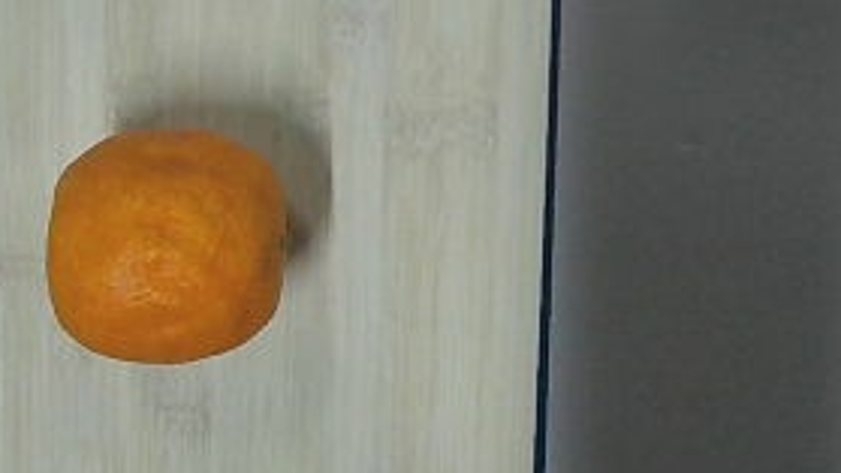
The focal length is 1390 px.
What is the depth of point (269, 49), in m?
0.466
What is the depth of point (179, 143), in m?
0.439
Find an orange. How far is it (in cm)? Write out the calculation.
Location: (167, 218)
Opposite edges: (49, 247), (284, 247)
Size in pixels = 284 - 49 = 235 px
Real size: about 7.1 cm
Distance = focal length * real size / size in pixels = 1390 * 7.1 / 235 = 42.0 cm
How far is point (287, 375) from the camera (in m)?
0.488
